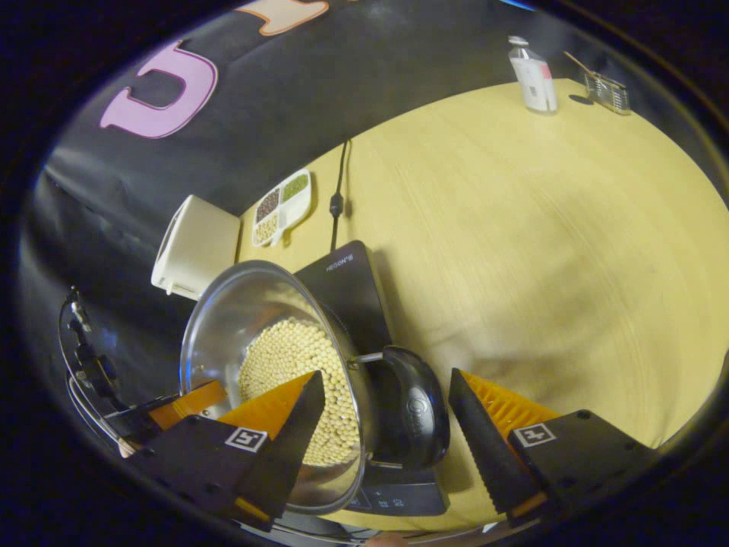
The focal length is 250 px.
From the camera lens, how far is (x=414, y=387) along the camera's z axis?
0.394 ft

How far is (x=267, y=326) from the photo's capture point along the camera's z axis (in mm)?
275

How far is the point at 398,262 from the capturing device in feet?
0.92

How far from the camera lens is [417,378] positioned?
0.12 m

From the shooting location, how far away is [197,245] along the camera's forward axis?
399mm

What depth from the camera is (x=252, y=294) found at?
0.823ft

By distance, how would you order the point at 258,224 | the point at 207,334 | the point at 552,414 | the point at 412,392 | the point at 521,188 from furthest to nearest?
the point at 258,224 > the point at 207,334 > the point at 521,188 > the point at 412,392 > the point at 552,414

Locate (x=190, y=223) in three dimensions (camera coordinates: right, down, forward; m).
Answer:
(-0.352, -0.115, 0.393)

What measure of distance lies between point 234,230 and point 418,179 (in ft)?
1.39

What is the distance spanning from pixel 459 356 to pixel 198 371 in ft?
1.05

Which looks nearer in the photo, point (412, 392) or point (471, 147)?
point (412, 392)

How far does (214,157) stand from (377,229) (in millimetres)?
384

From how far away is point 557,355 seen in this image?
6.06 inches

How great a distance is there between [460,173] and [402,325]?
0.23 metres

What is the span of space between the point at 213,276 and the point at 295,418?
0.43 m

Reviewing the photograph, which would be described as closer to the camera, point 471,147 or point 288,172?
point 471,147

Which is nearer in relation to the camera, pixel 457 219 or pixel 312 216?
pixel 457 219

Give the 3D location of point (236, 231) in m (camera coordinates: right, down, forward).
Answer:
(-0.300, -0.112, 0.509)

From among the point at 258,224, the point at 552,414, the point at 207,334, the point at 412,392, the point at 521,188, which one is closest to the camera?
the point at 552,414

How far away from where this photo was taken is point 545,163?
22.2 centimetres

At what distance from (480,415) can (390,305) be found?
0.601ft

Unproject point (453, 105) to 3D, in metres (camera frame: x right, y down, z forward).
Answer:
(0.167, -0.386, 0.354)

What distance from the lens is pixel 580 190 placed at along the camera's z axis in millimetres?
187
